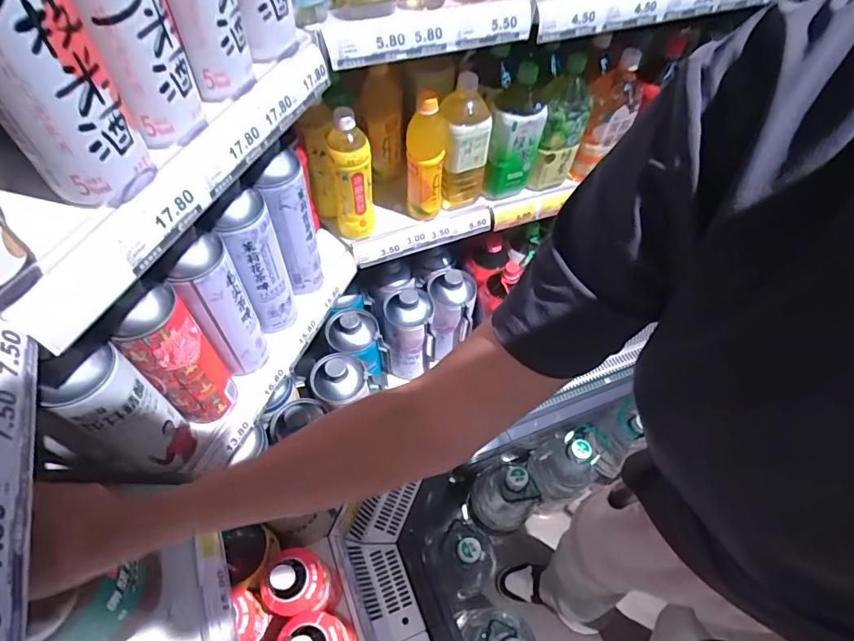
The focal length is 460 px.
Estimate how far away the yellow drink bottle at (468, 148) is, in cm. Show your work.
Edges: (465, 70), (469, 204)
Real size ≈ 22.4 cm
Apparent size = √((469 - 465)² + (204 - 70)²) = 134 px
Distance = focal length · real size / apparent size = 460 · 22.4 / 134 = 76.9 cm
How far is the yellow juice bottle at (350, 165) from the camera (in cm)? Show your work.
Edges: (342, 107), (361, 238)
Real size ≈ 20.7 cm
Apparent size = √((361 - 342)² + (238 - 107)²) = 132 px
Distance = focal length · real size / apparent size = 460 · 20.7 / 132 = 72.1 cm
